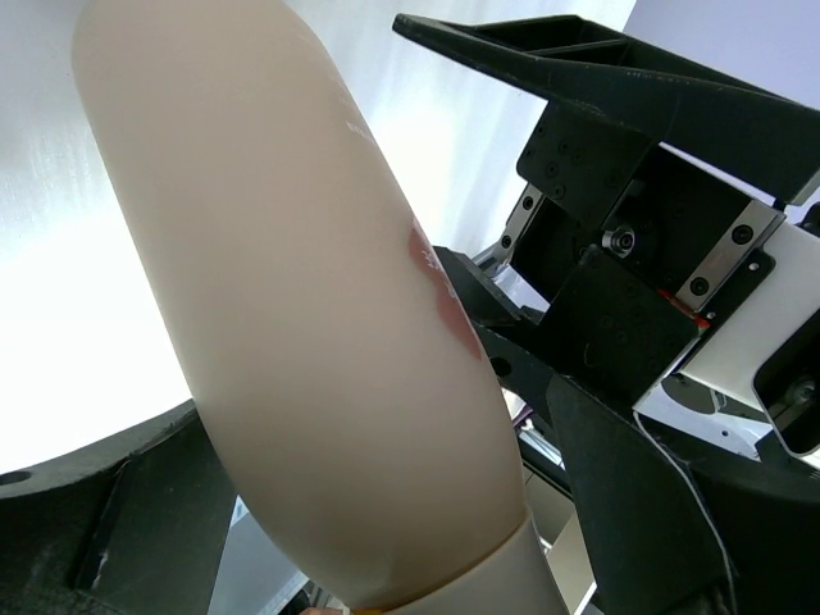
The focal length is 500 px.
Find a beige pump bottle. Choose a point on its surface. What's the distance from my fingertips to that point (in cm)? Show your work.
Where the fingertips would meet: at (405, 377), depth ≈ 14.9 cm
Beige pump bottle: at (337, 368), depth ≈ 8.8 cm
Forward = object depth − fingertip depth = 8.8 − 14.9 = -6.1 cm
Right of the fingertips ≈ -1.1 cm
Down from the fingertips ≈ -0.9 cm
Straight-line distance = √(forward² + right² + down²) = √((-6.1)² + (-1.1)² + (-0.9)²) = 6.3 cm
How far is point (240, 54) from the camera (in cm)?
10.4
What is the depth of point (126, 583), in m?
0.08
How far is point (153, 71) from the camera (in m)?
0.10
